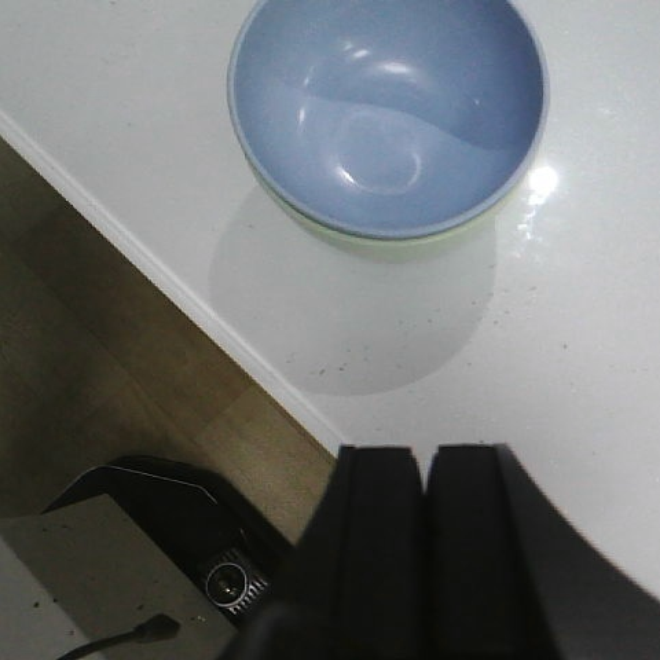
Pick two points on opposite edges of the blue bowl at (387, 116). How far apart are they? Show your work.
Actual size ~ 12.9 cm
Opposite edges: (233, 119), (542, 119)
Size in the image = 542 - 233 = 309 px
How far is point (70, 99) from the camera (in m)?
0.367
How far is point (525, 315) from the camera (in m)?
0.329
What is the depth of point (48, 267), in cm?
126.2
